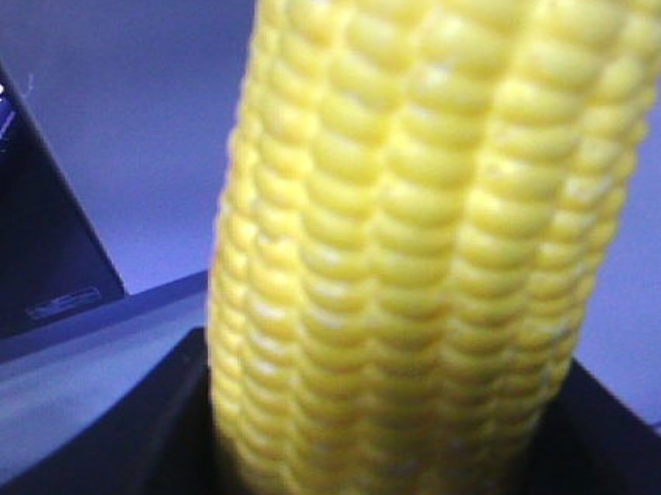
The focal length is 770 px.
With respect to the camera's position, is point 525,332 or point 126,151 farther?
point 126,151

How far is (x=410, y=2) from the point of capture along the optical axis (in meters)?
0.07

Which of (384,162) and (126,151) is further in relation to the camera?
(126,151)

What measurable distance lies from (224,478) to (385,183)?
3.5 cm

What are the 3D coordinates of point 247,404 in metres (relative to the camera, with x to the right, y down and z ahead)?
(-0.009, 0.018, 0.089)

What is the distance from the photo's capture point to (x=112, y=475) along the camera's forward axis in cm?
7.8

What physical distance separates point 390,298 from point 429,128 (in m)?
0.02

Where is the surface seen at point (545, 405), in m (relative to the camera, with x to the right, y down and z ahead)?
(0.025, 0.019, 0.090)

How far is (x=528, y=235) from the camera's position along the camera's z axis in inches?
3.03

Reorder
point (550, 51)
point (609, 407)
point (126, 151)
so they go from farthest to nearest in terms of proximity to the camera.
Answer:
1. point (126, 151)
2. point (609, 407)
3. point (550, 51)

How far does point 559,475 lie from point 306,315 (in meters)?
0.03

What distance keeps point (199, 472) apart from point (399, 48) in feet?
0.15

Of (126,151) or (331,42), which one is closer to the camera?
(331,42)

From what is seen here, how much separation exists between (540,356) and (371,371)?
0.02 m

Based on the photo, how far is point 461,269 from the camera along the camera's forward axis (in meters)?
0.08

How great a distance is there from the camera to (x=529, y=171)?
0.07m

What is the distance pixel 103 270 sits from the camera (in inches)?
36.26

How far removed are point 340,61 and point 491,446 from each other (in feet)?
0.15

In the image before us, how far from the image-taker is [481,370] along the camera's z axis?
0.269 ft

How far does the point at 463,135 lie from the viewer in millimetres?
72

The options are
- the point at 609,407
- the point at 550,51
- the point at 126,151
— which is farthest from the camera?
the point at 126,151

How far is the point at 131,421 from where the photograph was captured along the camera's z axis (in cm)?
8.8

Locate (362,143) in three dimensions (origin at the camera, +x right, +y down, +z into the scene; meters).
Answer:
(0.003, -0.010, 0.075)
